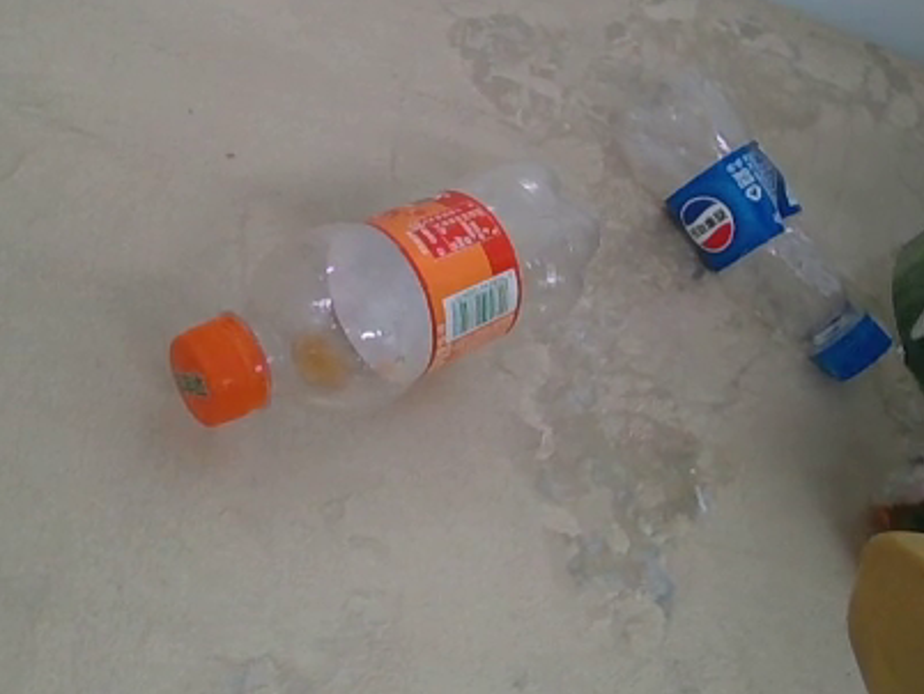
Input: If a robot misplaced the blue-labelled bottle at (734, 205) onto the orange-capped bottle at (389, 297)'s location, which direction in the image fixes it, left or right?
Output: right
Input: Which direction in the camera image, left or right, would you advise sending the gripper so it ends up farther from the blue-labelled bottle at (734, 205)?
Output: left
